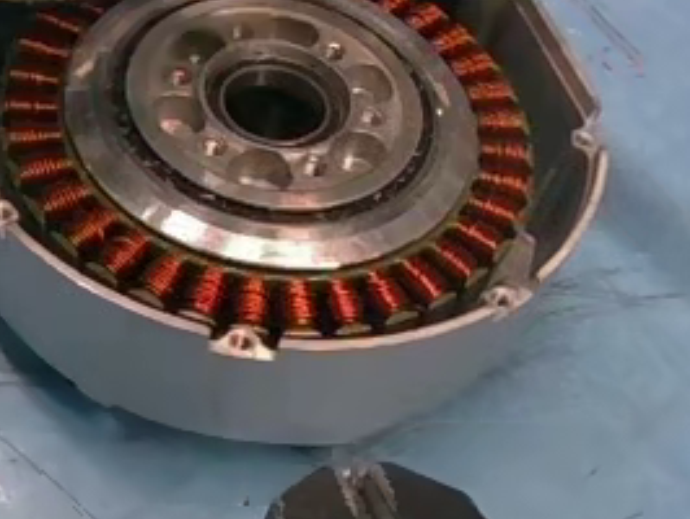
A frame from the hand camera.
> Q: distance between the surface at x=208, y=81 and the surface at x=507, y=94? (Unit: centimetres) Tell me briefly.
roughly 4.7 cm
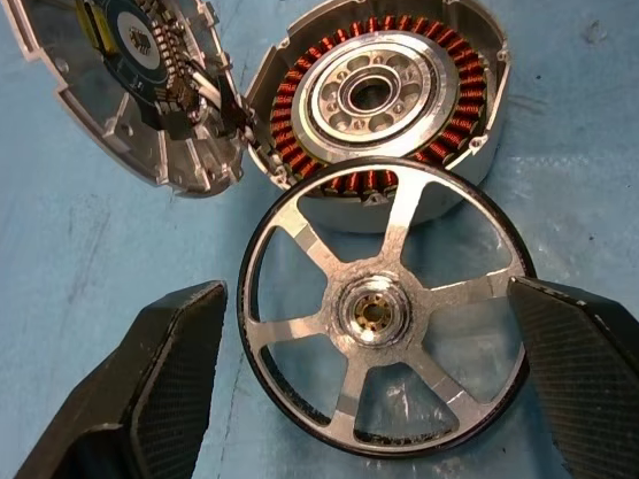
> Q: distance between the motor housing at x=375, y=92 and the spoked rotor at x=382, y=317? (Unit: centimetres) Tell me briefly.
roughly 8.9 cm
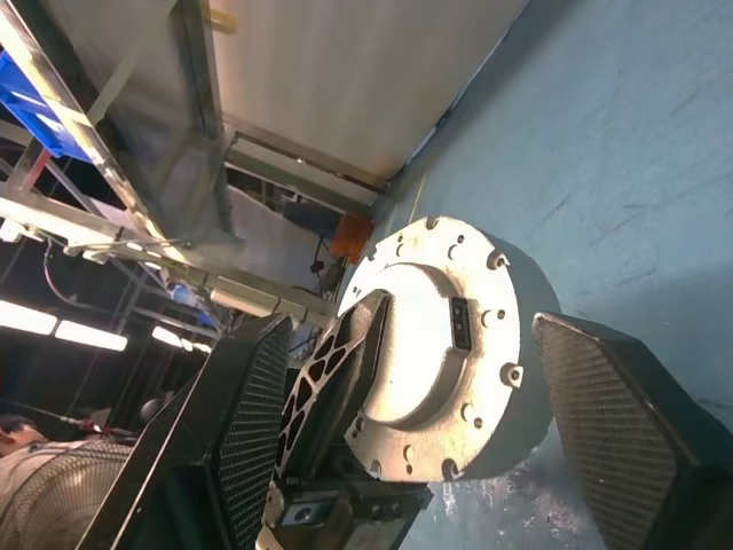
> Q: distance between the surface at x=481, y=464 and the housing at x=459, y=334? (Unit: centimetres) Tell me briefly.
roughly 3.0 cm
